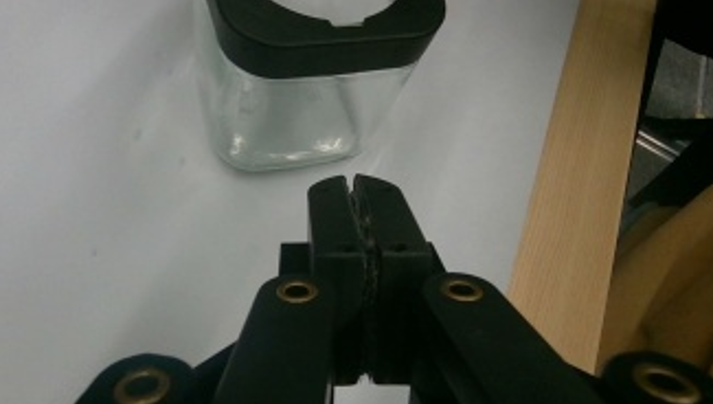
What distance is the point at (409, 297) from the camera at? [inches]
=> Approx. 3.3 in
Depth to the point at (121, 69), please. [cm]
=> Approx. 20.8 cm
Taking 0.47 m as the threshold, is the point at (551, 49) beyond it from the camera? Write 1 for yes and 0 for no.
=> 0
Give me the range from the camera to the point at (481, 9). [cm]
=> Approx. 29.9 cm
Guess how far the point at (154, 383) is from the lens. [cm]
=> Approx. 5.8 cm
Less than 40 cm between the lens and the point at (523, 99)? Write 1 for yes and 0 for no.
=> 1
